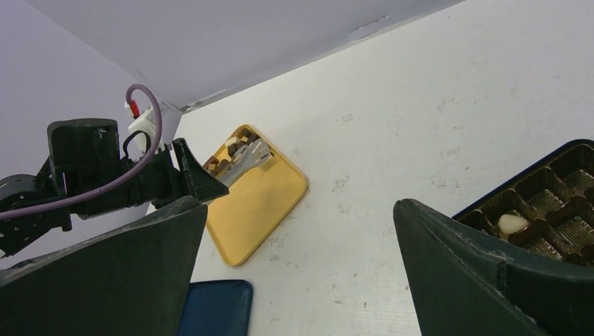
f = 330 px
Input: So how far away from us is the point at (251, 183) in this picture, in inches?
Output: Approximately 27.7 in.
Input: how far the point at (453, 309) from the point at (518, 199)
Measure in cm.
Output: About 34.7 cm, straight-line.
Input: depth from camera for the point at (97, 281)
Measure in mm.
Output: 75 mm or so.
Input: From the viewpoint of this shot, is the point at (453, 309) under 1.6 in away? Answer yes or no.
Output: no
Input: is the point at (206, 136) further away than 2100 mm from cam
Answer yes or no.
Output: no
